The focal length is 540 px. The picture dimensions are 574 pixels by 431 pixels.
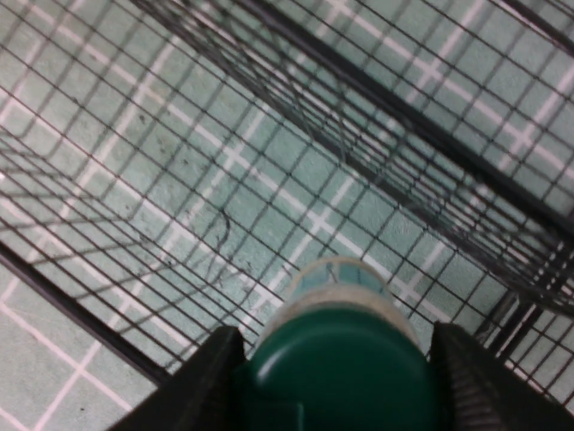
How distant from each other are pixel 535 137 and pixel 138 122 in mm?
173

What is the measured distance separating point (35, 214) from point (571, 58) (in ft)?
0.819

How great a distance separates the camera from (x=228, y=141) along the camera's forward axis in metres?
0.239

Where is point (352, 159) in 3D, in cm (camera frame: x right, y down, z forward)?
(2.8, -2.4, 23.1)

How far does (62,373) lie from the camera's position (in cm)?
26.6

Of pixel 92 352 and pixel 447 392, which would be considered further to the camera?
pixel 92 352

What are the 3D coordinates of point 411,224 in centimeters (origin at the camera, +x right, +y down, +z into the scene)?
(5.3, 0.4, 22.9)

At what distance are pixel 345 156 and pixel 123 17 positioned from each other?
0.117 m

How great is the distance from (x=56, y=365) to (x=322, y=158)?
161 mm

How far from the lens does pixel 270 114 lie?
23.5cm

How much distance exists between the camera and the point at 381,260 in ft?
0.764

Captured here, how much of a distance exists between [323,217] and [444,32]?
9.1cm

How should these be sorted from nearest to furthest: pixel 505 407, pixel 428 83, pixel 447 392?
pixel 505 407 → pixel 447 392 → pixel 428 83

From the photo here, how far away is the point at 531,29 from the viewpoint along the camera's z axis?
0.711 feet

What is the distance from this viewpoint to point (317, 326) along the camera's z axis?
0.302 feet

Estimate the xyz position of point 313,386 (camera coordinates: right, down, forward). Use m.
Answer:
(0.005, 0.029, 0.092)

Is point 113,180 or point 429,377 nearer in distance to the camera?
point 429,377

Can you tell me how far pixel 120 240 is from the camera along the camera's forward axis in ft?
0.844

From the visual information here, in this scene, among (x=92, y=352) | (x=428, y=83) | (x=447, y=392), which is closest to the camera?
(x=447, y=392)

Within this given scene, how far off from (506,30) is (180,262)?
0.169m

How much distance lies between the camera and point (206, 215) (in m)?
0.244

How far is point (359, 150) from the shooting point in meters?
0.230
